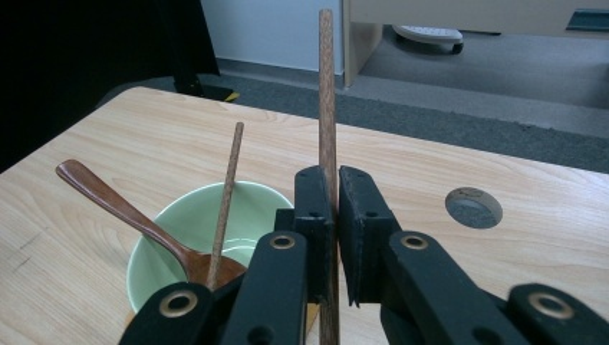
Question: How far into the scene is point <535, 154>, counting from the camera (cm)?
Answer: ~113 centimeters

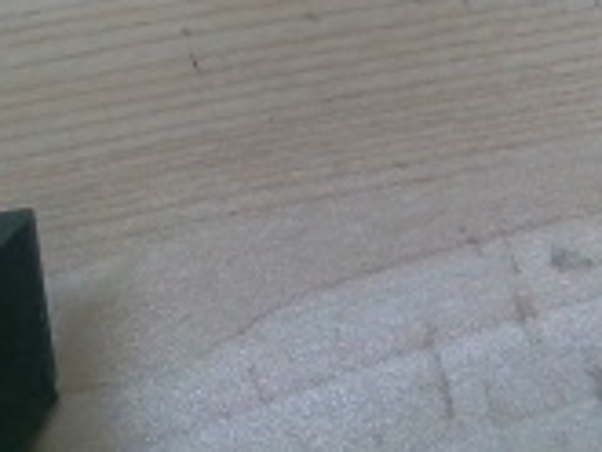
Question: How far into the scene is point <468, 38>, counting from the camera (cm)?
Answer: ~12 centimeters

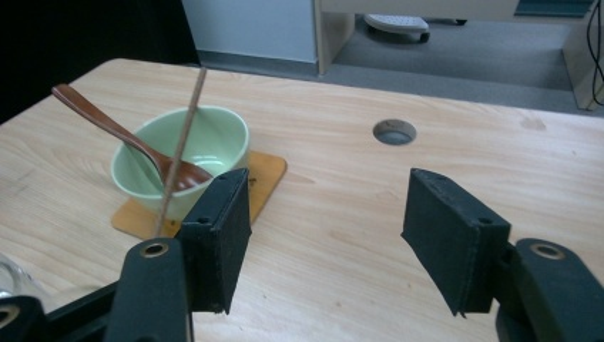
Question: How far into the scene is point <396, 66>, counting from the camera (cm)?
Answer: ~163 centimeters

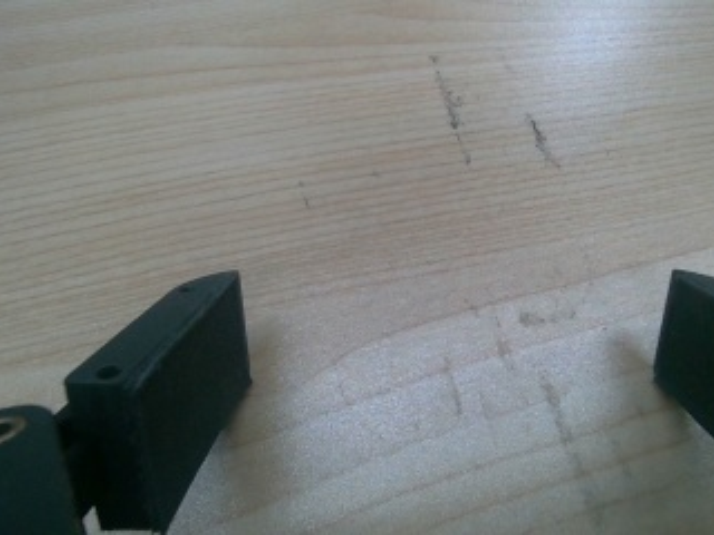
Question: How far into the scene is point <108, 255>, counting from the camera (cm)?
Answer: ~12 centimeters

